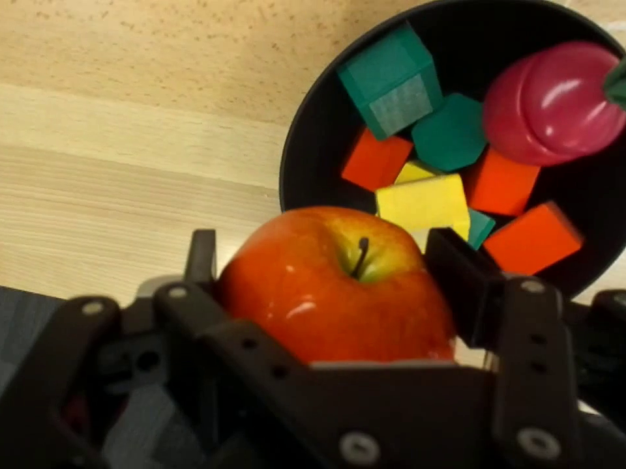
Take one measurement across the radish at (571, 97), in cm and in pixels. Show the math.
Actual span ~ 5.0 cm
Edges: (571, 41), (571, 160)
Apparent span = 160 - 41 = 119 px
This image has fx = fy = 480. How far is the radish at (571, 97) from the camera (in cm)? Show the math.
Depth = focal length * actual span / apparent span = 480 * 5.0 / 119 = 20.2 cm
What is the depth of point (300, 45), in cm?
28.2
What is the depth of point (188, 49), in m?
0.296
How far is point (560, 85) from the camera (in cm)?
19.8
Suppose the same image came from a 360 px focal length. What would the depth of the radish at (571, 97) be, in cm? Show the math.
Depth = focal length * actual span / apparent span = 360 * 5.0 / 119 = 15.1 cm
